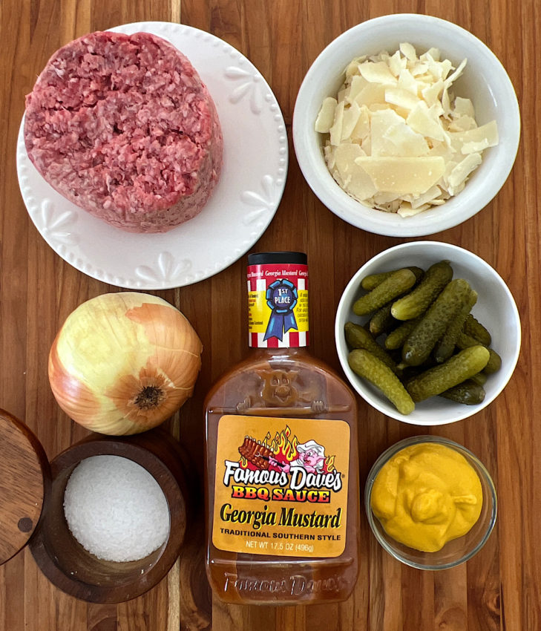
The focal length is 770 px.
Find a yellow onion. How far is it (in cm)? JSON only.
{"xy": [123, 363], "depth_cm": 43.4}
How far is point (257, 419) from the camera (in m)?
0.430
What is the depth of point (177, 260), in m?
0.471
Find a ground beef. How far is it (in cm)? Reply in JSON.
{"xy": [125, 130], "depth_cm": 41.9}
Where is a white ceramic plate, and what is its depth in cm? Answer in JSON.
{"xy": [224, 206], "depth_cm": 47.0}
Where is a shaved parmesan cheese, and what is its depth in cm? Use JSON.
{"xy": [402, 131], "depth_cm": 42.6}
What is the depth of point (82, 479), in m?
0.453
